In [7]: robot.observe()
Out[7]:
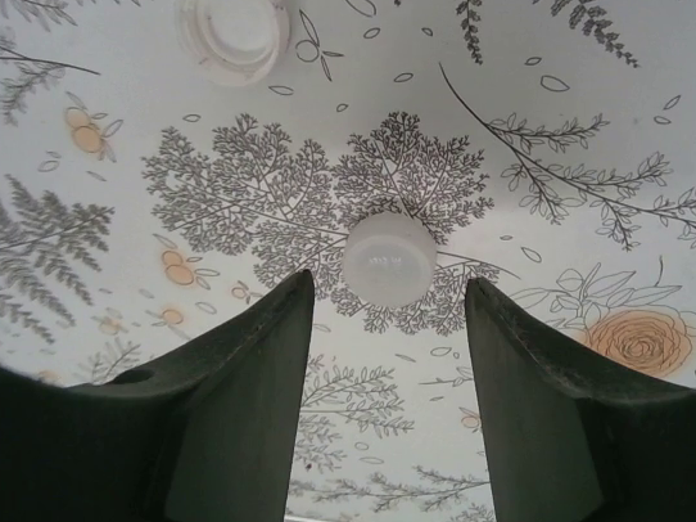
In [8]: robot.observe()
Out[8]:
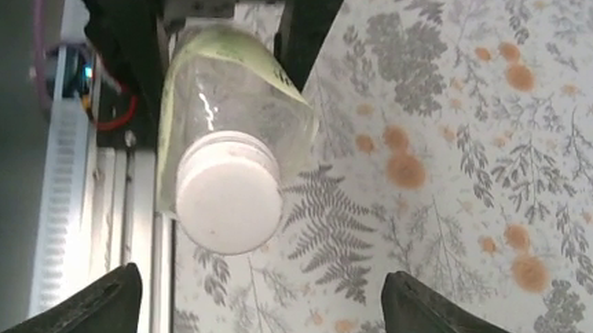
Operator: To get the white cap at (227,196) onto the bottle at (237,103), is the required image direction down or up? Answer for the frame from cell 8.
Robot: up
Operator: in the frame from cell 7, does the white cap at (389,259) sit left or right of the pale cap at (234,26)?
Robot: right
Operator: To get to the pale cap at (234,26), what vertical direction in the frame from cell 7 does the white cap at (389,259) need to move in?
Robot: up
